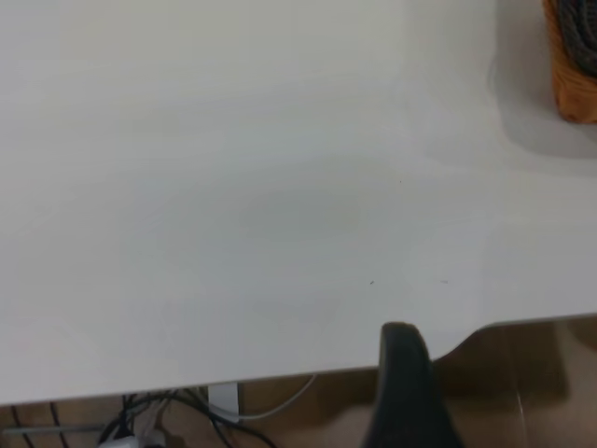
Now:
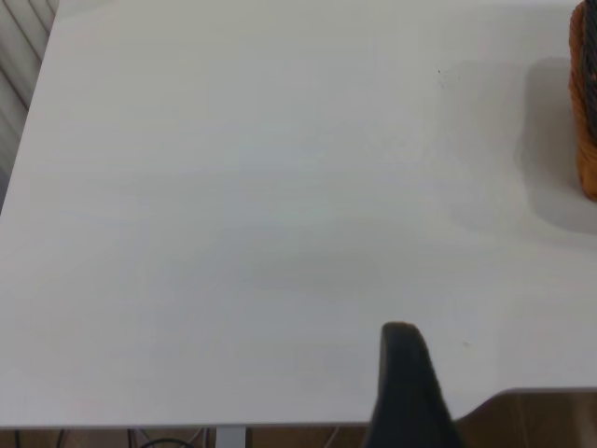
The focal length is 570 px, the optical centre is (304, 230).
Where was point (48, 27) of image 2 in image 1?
out of view
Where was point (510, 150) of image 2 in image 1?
[483, 74]
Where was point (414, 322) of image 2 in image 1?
[393, 264]
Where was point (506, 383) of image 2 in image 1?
[486, 317]
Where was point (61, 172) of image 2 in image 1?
[7, 133]
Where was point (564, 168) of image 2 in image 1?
[539, 89]
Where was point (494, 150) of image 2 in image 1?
[467, 75]
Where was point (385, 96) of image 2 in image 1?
[349, 23]
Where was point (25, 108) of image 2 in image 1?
out of view
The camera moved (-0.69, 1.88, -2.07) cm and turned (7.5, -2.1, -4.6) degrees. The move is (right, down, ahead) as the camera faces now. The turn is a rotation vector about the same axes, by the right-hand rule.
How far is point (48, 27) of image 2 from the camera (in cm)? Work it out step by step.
Match in image 1: out of view, so can't triangulate
Depth: about 69.6 cm
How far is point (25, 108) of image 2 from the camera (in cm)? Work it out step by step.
Match in image 1: out of view, so can't triangulate
Depth: about 67.6 cm
